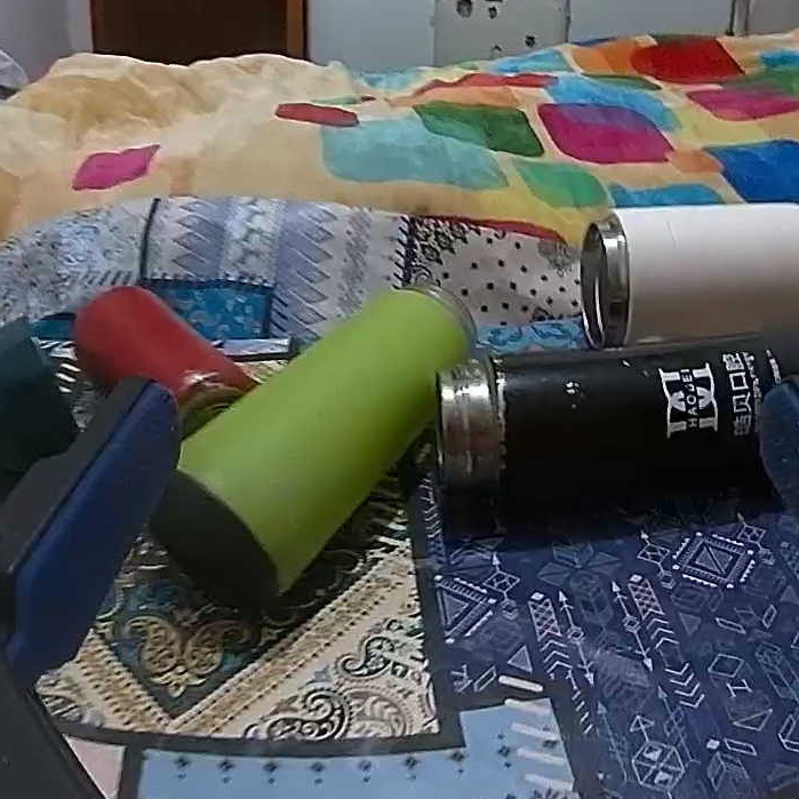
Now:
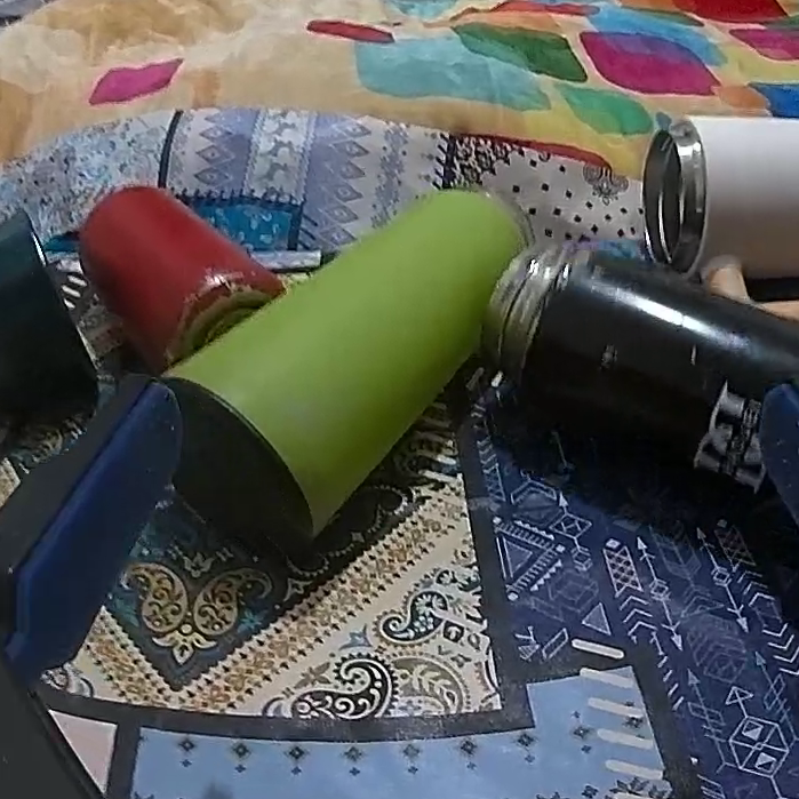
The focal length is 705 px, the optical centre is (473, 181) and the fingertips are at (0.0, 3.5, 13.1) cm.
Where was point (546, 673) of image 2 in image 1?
[477, 703]
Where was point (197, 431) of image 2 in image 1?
[182, 507]
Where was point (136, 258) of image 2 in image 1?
[123, 355]
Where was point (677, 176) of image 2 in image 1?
[605, 265]
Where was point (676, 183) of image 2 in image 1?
[605, 271]
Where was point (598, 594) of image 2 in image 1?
[523, 638]
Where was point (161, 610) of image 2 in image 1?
[158, 655]
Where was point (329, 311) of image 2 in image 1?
[290, 405]
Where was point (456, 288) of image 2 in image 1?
[406, 380]
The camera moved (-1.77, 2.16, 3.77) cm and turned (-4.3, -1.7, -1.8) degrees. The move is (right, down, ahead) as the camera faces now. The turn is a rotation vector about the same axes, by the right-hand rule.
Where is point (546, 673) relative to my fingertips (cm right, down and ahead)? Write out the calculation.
Same point in image 1: (477, 703)
Lens distortion: too large to triangulate
Estimated depth ≈ 15.1 cm
Right of the camera ≈ 1.9 cm
Down from the camera ≈ 12.9 cm
From the fingertips = (right, down, depth) − fingertips = (1.9, 12.9, 15.1) − (0.0, 3.5, 13.1) = (1.9, 9.4, 2.0) cm
Is that point where the fingertips would close? no
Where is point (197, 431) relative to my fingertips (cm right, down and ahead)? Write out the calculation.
Same point in image 1: (182, 507)
Lens distortion: too large to triangulate
Estimated depth ≈ 17.2 cm
Right of the camera ≈ -7.5 cm
Down from the camera ≈ 6.8 cm
From the fingertips = (right, down, depth) − fingertips = (-7.5, 6.8, 17.2) − (0.0, 3.5, 13.1) = (-7.5, 3.3, 4.1) cm
Is that point where the fingertips would close? no
